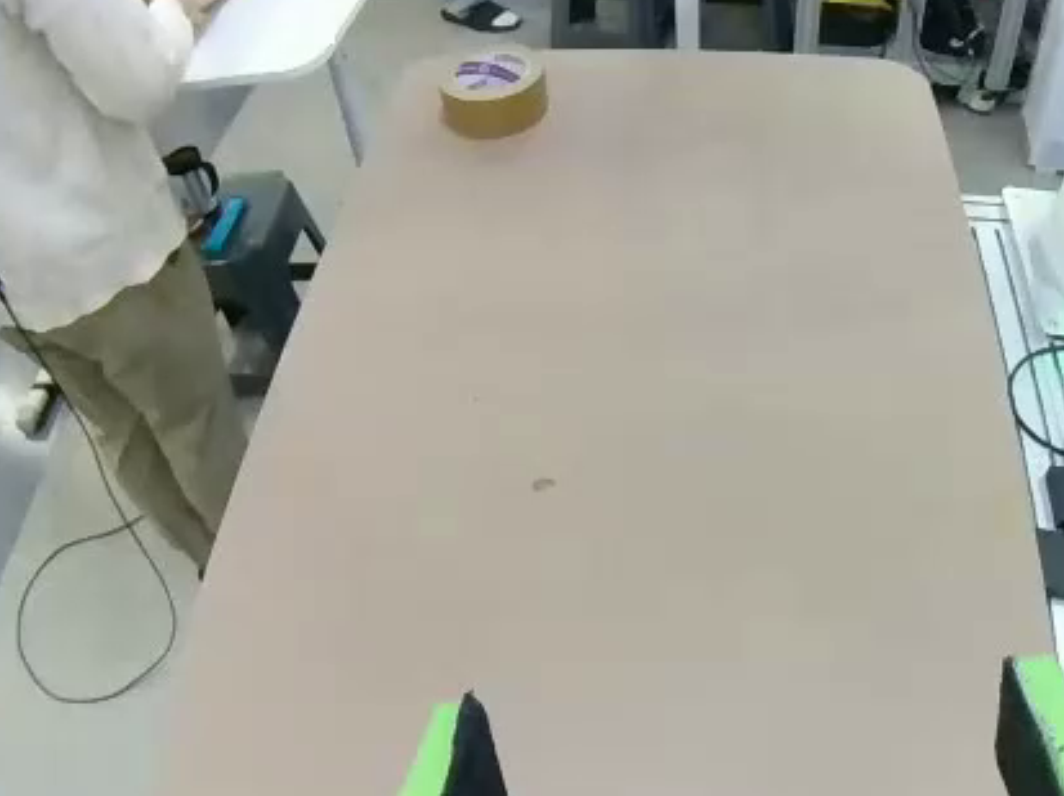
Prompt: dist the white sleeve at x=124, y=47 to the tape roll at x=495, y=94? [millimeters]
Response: Around 383 mm, point to point.

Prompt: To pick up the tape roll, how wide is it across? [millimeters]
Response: Around 108 mm across.

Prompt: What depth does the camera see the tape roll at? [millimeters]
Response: Around 887 mm.

